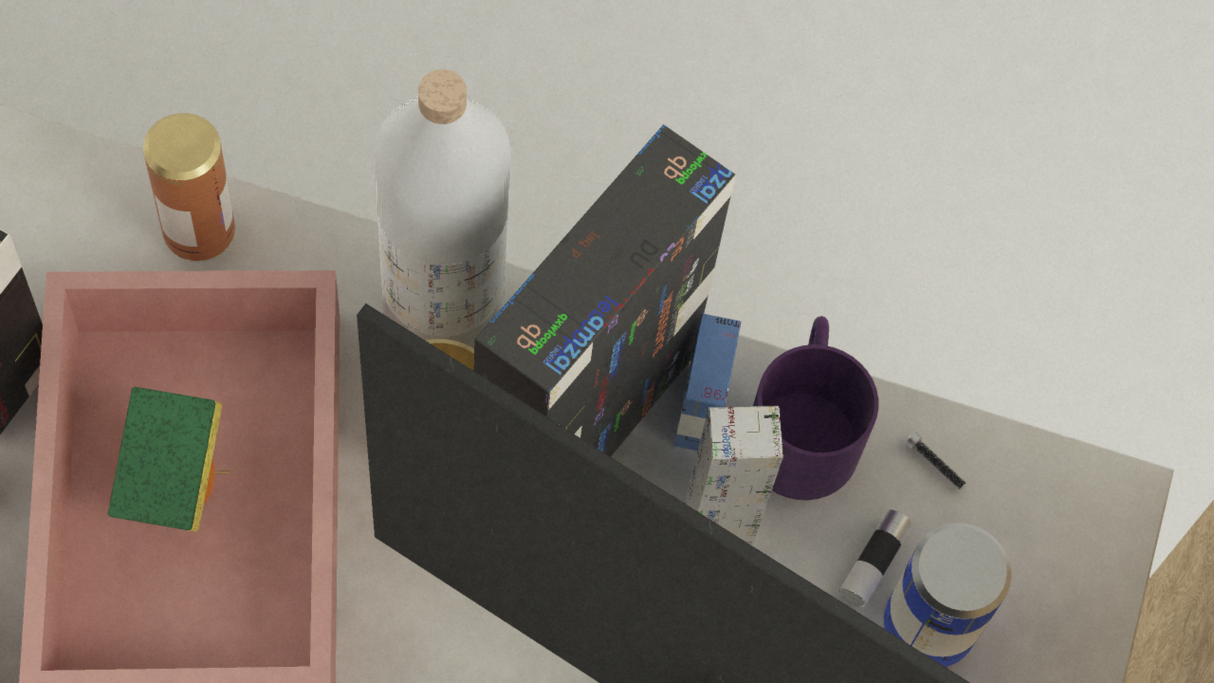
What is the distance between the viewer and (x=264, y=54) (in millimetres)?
2612

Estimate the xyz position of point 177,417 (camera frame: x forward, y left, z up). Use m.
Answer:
(1.634, 0.287, -0.051)

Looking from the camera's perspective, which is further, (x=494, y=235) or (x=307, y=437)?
(x=307, y=437)

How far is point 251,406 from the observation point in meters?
1.744

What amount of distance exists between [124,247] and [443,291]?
27.5 cm

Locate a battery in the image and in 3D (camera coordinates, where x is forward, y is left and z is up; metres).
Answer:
[875,558], at (1.706, -0.188, -0.151)

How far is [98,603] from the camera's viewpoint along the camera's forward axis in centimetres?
167.8

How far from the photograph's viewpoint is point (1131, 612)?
1.723m

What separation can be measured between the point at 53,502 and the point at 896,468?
1.941ft

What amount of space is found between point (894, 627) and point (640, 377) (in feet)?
0.803

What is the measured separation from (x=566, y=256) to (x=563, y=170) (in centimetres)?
108.8

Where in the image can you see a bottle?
(442, 211)

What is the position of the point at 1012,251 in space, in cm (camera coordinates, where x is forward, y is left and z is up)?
(256.8, -42.6, 9.4)

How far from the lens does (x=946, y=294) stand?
8.343 ft

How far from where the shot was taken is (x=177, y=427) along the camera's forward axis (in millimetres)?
1634

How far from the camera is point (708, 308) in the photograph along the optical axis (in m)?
2.520

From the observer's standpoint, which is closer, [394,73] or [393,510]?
[393,510]

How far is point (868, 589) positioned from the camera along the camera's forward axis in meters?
1.699
